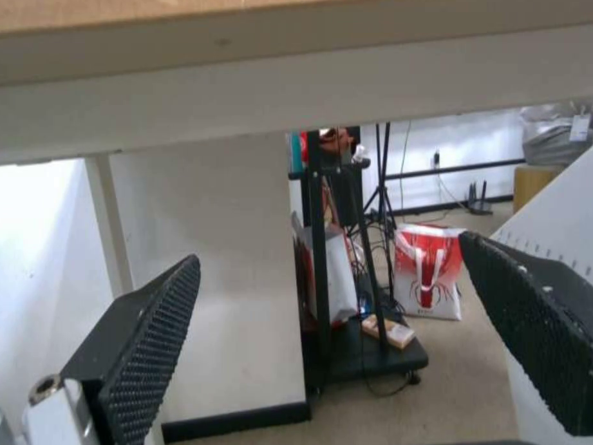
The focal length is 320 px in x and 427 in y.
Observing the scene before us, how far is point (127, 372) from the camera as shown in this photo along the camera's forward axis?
0.239 feet

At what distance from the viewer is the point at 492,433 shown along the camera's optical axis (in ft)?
2.737

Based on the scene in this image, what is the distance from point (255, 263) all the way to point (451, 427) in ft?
2.147

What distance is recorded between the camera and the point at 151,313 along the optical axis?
84 mm

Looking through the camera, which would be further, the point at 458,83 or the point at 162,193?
the point at 162,193

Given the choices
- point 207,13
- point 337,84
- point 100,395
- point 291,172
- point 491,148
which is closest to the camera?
point 100,395

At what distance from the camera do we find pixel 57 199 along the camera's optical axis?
32.28 inches

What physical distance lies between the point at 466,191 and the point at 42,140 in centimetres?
326.7

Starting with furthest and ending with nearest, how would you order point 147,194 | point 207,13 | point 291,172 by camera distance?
point 291,172, point 147,194, point 207,13

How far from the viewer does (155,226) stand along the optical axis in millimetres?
836

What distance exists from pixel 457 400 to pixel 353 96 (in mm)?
978

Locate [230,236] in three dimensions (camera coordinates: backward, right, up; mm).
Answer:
(-852, -174, -28)

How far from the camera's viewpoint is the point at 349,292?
1.145 meters

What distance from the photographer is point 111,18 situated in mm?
169

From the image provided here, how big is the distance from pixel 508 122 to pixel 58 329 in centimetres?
345.7

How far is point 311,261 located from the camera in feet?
3.709

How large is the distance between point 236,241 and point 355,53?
26.16 inches

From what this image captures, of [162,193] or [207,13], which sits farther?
[162,193]

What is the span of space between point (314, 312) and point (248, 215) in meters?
0.468

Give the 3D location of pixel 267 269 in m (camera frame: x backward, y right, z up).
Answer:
(-0.873, -0.077, -0.099)

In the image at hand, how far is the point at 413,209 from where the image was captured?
2970mm

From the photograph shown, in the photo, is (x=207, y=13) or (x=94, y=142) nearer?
(x=207, y=13)

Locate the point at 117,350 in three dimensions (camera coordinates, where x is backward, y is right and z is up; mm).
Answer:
(-74, -42, -23)
